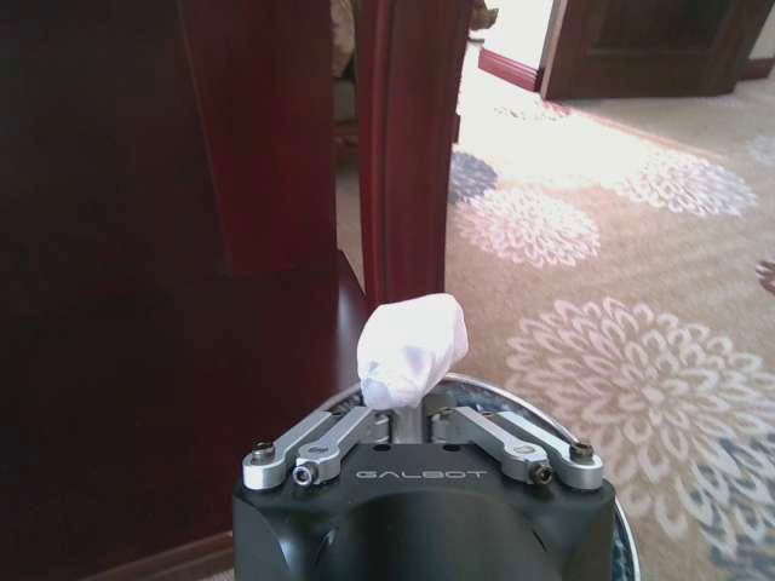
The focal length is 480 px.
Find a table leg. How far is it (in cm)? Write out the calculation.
Pixel: (405, 145)
Edge pixels: (359, 153), (451, 156)
Apparent span = √((451 − 359)² + (156 − 153)²) = 92 px
Physical span ≈ 7.0 cm
Distance from the camera = focal length × physical span ÷ apparent span = 480 × 7.0 ÷ 92 = 36.5 cm
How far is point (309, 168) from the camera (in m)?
0.698
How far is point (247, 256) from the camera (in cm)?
73.5
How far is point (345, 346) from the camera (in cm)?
64.7
